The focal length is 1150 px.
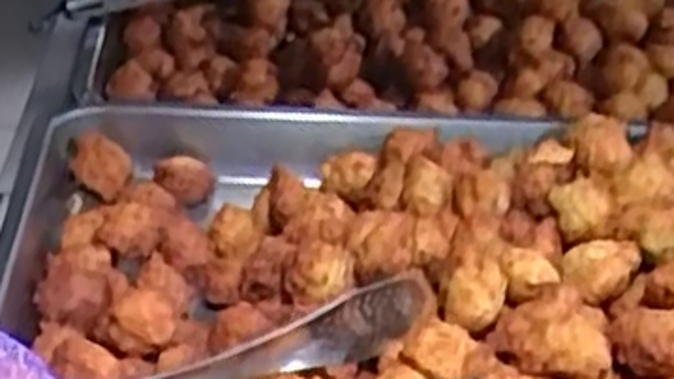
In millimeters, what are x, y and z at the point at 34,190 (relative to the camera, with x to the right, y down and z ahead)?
(-205, 1, 773)

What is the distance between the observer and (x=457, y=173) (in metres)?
0.738

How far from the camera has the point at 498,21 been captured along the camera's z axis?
91.4cm

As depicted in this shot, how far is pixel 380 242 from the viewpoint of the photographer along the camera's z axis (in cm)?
65.0

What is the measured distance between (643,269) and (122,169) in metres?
0.340

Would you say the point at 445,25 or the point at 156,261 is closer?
the point at 156,261

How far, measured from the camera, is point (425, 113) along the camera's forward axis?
0.828 m

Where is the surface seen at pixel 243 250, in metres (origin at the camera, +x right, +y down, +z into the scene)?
(-0.058, 0.037, 0.705)

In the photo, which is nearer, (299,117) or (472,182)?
(472,182)

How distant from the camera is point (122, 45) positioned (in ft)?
3.026

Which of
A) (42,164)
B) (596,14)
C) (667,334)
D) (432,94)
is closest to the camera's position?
(667,334)

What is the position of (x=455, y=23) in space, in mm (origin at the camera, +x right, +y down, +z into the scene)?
(95, -134, 926)

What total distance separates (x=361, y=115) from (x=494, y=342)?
0.272 metres

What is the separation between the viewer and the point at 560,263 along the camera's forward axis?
640 millimetres

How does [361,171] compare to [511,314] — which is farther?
[361,171]

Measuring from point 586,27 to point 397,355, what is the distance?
0.423m

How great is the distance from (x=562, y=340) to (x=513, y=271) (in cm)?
6.6

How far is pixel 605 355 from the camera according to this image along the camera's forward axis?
0.579 meters

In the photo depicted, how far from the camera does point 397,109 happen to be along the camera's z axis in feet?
2.754

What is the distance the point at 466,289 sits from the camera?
61.9 centimetres

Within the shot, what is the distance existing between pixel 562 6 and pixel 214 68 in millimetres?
278

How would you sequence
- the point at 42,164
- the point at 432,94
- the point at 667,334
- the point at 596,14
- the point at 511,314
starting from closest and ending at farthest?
the point at 667,334 < the point at 511,314 < the point at 42,164 < the point at 432,94 < the point at 596,14

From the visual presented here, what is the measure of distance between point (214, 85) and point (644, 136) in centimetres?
31.6
